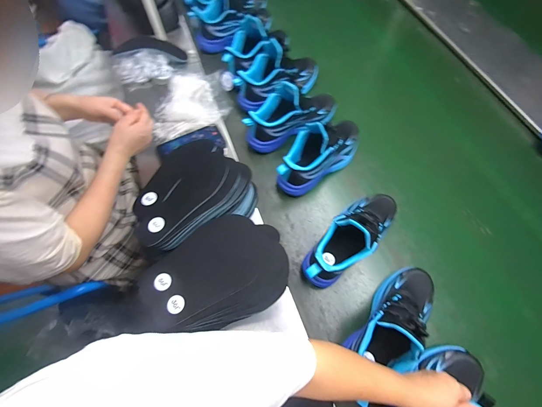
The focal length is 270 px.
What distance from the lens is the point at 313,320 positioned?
0.536 m

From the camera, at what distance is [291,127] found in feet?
2.197

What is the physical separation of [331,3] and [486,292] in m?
1.185

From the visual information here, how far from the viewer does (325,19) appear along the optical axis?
1112 millimetres

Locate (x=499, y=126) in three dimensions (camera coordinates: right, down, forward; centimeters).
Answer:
(66.9, -22.4, 78.4)

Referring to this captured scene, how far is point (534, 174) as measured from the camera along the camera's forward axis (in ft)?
2.369

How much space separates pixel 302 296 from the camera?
0.555m

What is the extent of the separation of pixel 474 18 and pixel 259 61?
79.7cm

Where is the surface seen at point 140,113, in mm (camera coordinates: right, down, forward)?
(-272, -188, 558)

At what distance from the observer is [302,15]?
43.06 inches

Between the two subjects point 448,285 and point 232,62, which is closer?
point 448,285

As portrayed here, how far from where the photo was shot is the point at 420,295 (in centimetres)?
50.9

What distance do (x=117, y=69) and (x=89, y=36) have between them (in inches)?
13.39

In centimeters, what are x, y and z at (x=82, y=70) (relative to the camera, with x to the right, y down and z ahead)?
(-66.1, -46.7, 94.0)

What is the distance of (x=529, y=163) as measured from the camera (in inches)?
28.82

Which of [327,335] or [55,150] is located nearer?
[55,150]

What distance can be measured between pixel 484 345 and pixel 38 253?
80.9cm

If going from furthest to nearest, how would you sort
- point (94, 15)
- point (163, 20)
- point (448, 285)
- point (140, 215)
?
point (94, 15), point (163, 20), point (448, 285), point (140, 215)

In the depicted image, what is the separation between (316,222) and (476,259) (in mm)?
368

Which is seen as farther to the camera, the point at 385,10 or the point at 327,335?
the point at 385,10

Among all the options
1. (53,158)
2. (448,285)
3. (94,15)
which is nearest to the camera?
(53,158)

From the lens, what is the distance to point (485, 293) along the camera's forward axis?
57.6 cm

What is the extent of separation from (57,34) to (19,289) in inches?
32.28
